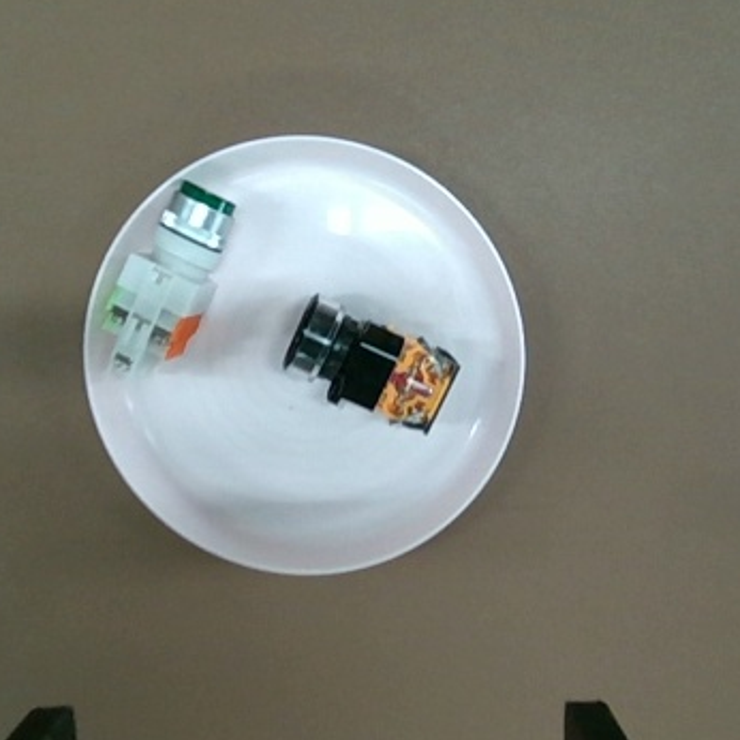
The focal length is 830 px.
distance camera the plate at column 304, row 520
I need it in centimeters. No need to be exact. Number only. 38
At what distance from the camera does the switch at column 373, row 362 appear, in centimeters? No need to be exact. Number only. 33
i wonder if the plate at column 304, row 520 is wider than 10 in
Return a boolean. False
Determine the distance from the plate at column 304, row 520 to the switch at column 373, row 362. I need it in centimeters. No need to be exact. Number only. 9
